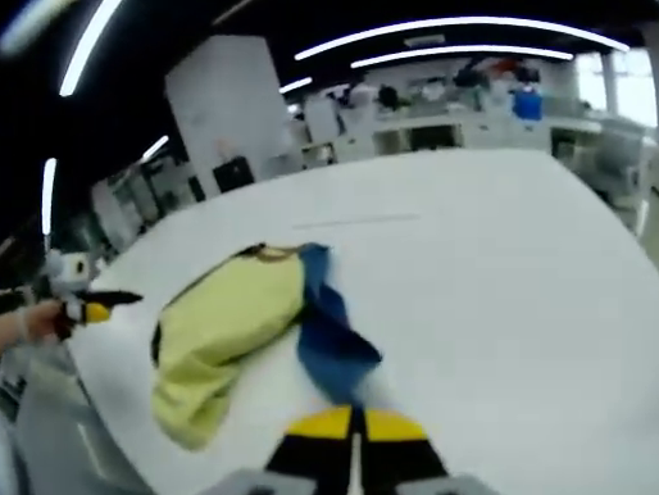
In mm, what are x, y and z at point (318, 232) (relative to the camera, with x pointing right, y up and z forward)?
(-23, 31, 566)

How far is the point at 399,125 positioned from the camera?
229.6 cm

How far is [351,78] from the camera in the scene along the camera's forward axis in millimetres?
4688

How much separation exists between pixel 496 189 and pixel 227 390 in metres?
0.644

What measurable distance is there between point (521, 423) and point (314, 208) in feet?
2.149

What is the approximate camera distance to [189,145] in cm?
294.5

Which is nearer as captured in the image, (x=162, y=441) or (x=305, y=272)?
(x=162, y=441)

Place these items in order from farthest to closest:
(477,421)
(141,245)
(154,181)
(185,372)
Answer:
(154,181) → (141,245) → (185,372) → (477,421)

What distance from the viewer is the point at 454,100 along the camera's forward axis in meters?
4.507

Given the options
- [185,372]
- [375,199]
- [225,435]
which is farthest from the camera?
[375,199]

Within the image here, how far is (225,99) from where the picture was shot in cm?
261.2

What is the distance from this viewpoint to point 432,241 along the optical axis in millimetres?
408

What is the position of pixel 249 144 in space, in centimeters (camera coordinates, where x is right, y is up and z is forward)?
(-94.9, 123.1, 291.9)

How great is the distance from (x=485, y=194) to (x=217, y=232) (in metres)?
0.778

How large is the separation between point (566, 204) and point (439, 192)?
29.7 centimetres

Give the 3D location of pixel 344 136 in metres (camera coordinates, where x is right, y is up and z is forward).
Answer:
(0.121, 1.047, 2.378)

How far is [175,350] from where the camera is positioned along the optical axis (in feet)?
1.058

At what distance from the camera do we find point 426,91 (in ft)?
15.292

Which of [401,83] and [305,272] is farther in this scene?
[401,83]

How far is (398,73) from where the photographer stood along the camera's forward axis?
463.8cm

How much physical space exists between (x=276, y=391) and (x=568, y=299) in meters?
0.351

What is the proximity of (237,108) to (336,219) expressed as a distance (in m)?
2.906

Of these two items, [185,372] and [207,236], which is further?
[207,236]
